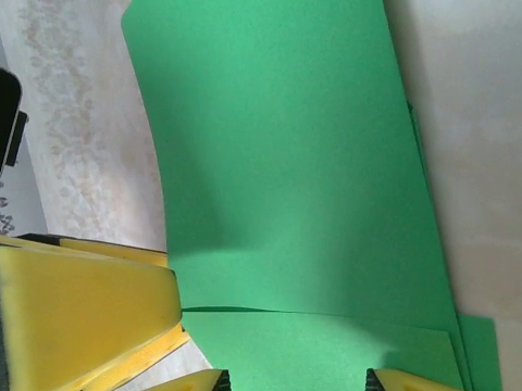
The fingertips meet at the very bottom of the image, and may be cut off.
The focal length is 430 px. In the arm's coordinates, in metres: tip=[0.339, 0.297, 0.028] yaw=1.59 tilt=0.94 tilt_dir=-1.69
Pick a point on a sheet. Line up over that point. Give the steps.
Sheet: pixel (286, 180)
Going straight down, the gripper lands at: (344, 366)
Error right in the picture ≈ -0.020 m
Error up in the picture ≈ 0.040 m
Picture right, in the arm's axes = (cos(yaw), sin(yaw)) = (cos(1.59), sin(1.59)) = (-0.019, 1.000)
Picture up, in the arm's axes = (-sin(yaw), cos(yaw)) = (-1.000, -0.019)
Move = error right × picture right + error up × picture up = -0.020 × (-0.019, 1.000) + 0.040 × (-1.000, -0.019) = (-0.040, -0.021) m
Target = tip + move = (0.339, 0.297) + (-0.040, -0.021) = (0.299, 0.276) m
Distance to move = √((-0.040)² + (-0.021)²) = 0.045 m
Lined up before the move (within 0.02 m)? 0.045 ≥ 0.02, so no
